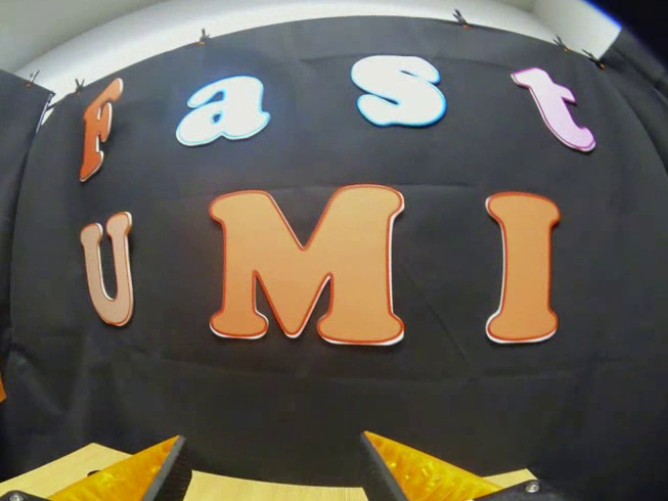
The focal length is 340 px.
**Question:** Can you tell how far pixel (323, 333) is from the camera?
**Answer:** 55.4 centimeters

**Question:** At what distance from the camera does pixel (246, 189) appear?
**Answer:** 60.3 centimeters

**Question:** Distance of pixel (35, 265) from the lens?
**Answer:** 64.8 centimeters

